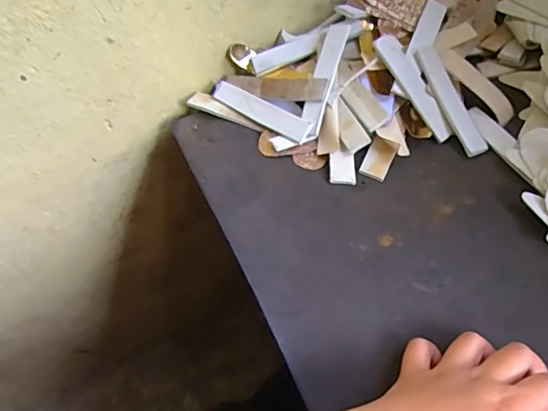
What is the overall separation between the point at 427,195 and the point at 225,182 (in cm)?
16.7

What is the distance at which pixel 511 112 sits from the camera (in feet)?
1.331

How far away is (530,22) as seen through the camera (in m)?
0.416

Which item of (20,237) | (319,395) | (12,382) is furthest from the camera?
(12,382)

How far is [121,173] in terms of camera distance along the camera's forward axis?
1.641ft

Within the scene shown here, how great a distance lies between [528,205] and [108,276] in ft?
1.662

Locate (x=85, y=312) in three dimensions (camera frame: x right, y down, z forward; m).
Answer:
(-0.260, 0.148, 0.665)

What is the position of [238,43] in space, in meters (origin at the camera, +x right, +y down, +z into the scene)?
(-0.032, -0.151, 0.440)

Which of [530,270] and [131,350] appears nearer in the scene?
[530,270]

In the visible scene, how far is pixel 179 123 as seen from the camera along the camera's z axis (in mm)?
460

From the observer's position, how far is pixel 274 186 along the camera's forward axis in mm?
392

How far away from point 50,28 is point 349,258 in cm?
27.9

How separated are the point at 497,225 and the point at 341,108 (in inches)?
6.33

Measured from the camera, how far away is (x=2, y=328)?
61.1 cm

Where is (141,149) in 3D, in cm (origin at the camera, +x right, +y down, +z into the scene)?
(-13.6, -5.8, 48.8)

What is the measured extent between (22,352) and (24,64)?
0.471m

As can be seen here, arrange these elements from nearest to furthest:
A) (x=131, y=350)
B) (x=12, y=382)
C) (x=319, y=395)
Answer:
(x=319, y=395) < (x=12, y=382) < (x=131, y=350)

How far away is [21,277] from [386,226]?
1.411ft

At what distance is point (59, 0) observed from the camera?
1.131 ft

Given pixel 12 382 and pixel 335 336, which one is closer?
pixel 335 336

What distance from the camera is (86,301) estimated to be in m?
0.644

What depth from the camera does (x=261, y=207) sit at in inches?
14.94
